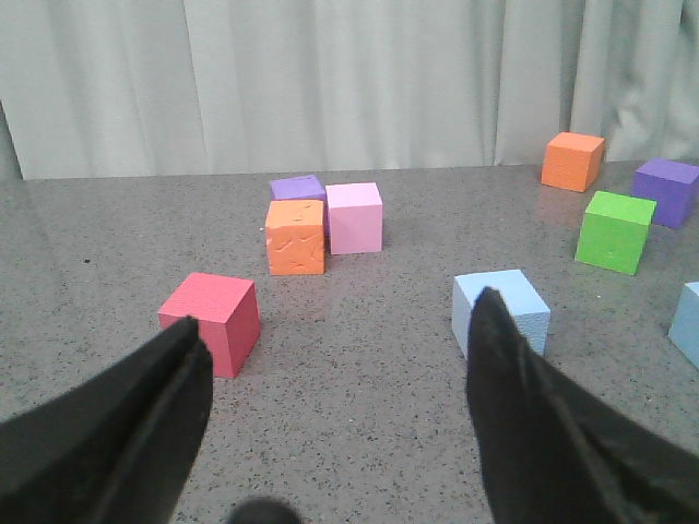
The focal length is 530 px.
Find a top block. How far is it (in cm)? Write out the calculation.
Pixel: (573, 155)
Edges: (567, 189), (578, 133)
Span in pixels = sqrt((578 - 567)^2 + (189 - 133)^2) = 57 px
Actual span ≈ 8.0 cm
Distance from the camera = focal length * actual span / span in pixels = 530 * 8.0 / 57 = 74.4 cm
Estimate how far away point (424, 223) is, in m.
0.678
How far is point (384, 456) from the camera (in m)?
0.381
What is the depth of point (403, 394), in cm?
43.0
